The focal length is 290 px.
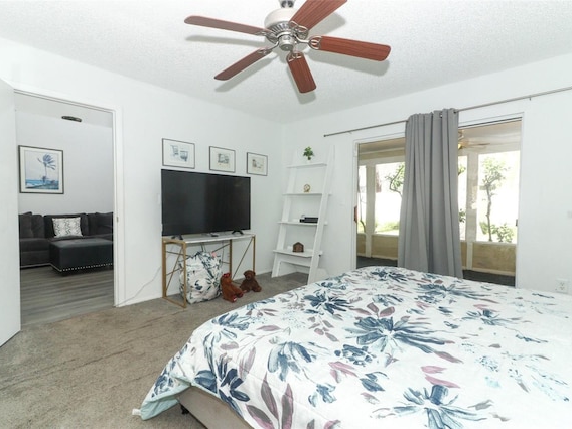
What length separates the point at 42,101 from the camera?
2875mm

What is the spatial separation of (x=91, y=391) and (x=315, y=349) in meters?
1.50

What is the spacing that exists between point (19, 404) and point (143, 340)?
82 centimetres

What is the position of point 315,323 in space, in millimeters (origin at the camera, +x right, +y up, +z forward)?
(131, -488, 1310)

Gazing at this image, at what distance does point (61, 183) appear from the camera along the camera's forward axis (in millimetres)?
5683

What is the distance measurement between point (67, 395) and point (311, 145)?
3.86 metres

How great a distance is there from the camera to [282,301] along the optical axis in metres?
1.59

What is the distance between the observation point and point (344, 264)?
4.09m

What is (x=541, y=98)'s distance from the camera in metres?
2.71

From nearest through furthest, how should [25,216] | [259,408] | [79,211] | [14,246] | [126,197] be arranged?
[259,408] < [14,246] < [126,197] < [25,216] < [79,211]

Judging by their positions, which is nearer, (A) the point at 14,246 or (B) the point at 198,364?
(B) the point at 198,364

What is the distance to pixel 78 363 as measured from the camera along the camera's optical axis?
199cm

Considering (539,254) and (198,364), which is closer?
(198,364)

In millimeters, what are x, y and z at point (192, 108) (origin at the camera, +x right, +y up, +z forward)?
(-1165, 1325, 3634)

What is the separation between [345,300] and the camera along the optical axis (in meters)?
1.62

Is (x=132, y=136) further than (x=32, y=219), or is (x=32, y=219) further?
(x=32, y=219)

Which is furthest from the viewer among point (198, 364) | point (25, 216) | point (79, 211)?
point (79, 211)

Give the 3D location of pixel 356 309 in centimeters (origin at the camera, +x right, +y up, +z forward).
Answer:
(36, -48, 149)

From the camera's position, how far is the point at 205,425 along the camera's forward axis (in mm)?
1344

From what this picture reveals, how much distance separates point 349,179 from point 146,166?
8.43ft

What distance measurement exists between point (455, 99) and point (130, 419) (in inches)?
152

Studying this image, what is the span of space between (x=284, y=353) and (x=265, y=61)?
2.51 m

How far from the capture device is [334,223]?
166 inches
